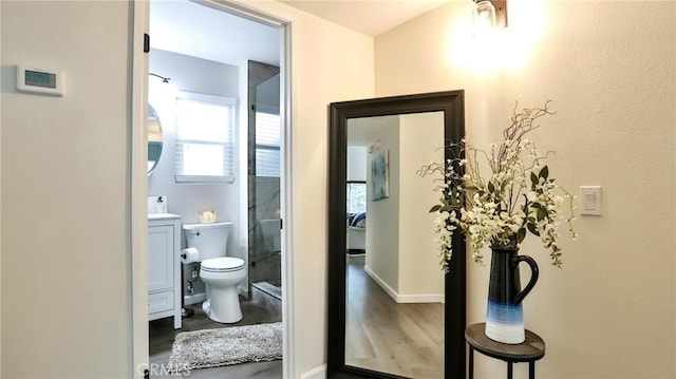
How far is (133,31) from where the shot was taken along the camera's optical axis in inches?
58.2

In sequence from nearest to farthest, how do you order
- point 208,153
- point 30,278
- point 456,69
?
1. point 30,278
2. point 456,69
3. point 208,153

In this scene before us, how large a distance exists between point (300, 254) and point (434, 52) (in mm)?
1456

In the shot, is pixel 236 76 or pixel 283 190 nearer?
pixel 283 190

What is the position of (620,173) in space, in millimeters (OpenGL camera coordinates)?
(1083, 61, -1310)

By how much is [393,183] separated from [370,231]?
338 mm

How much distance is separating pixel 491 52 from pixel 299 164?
1210 millimetres

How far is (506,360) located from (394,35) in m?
1.95

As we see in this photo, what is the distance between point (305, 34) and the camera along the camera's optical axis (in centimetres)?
206

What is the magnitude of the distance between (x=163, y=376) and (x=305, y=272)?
1.11m

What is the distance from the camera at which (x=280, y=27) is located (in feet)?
6.63

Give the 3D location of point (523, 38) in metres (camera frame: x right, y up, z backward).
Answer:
(0.90, 0.73, -1.66)

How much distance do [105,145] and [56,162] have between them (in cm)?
18

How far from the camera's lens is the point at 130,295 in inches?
57.9

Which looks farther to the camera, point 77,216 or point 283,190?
point 283,190

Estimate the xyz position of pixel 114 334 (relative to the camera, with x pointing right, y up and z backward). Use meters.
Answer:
(-0.94, -0.61, -1.44)

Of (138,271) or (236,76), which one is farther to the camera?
(236,76)

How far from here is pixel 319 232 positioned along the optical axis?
2.14 m

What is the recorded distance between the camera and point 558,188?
4.89 ft

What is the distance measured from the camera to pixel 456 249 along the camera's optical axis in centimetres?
188

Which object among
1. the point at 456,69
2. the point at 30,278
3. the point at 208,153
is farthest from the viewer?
the point at 208,153

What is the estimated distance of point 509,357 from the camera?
125 cm

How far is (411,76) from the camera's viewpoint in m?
2.17
